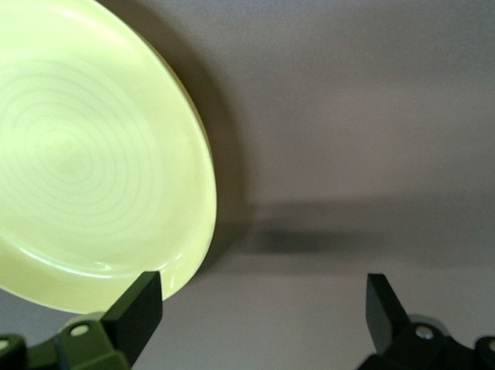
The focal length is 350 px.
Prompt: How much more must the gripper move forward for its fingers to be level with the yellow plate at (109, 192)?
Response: Approximately 2.9 centimeters.

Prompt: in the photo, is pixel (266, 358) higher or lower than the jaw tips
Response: Lower.

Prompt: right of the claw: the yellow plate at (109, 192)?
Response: nope

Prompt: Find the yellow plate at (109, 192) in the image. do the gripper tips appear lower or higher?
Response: Lower.

